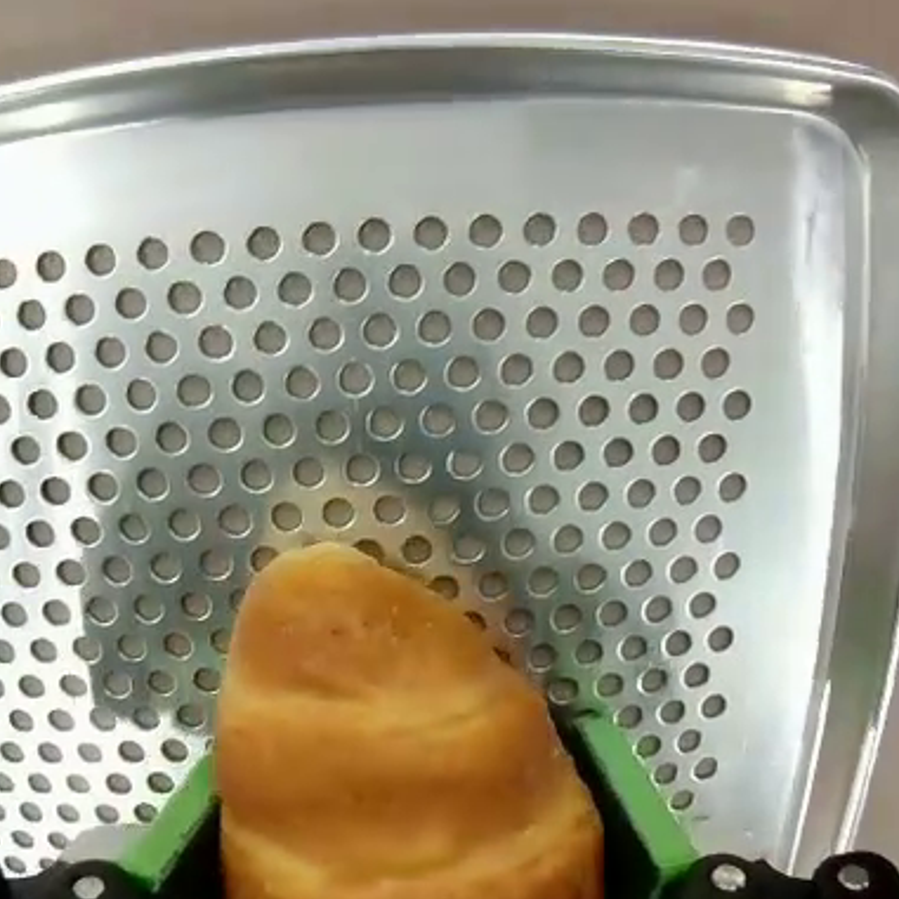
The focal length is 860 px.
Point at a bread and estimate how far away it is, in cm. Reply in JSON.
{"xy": [411, 845], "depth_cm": 10.0}
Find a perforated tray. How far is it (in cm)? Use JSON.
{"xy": [548, 324], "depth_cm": 12.7}
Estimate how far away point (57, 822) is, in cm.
14.7
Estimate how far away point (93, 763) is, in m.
0.144
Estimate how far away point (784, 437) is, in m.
0.133
